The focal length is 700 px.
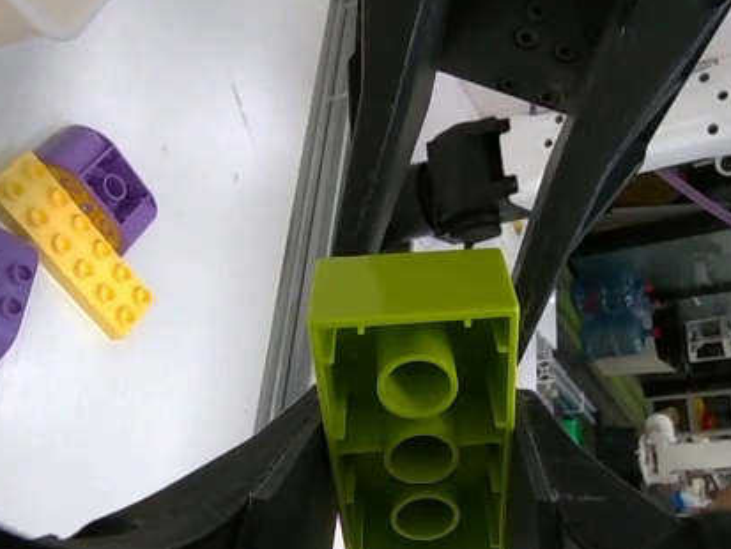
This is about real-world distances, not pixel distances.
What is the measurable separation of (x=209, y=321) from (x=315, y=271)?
33.7 centimetres

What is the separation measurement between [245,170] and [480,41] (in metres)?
0.344

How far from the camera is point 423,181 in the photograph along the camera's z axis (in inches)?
22.97

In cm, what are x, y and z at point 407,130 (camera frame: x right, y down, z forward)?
(0.9, -2.9, 14.4)

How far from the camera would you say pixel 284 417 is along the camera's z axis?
12.3 centimetres

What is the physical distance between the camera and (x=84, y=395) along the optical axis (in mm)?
356

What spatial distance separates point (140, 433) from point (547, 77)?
0.296m

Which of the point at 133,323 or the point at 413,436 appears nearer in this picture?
the point at 413,436

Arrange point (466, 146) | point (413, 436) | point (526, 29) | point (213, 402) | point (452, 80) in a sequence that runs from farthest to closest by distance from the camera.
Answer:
1. point (452, 80)
2. point (466, 146)
3. point (213, 402)
4. point (526, 29)
5. point (413, 436)

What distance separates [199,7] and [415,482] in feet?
1.446

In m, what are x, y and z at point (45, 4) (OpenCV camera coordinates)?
(-0.132, -0.112, 0.313)

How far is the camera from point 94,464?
35.2 centimetres

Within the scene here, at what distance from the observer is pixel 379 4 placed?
5.02 inches

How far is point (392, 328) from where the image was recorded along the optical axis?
0.112 m

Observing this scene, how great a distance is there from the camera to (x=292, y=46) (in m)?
0.580

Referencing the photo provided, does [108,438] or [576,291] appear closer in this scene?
[108,438]

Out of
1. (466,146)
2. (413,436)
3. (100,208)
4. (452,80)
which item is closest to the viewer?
(413,436)

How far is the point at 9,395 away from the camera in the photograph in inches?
12.78

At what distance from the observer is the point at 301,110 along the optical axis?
1.878 feet

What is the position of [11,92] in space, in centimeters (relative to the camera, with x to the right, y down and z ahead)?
(-16.8, -8.6, 35.7)

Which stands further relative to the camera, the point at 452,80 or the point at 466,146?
the point at 452,80

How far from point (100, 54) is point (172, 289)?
134 mm

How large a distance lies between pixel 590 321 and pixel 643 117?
14.488 ft
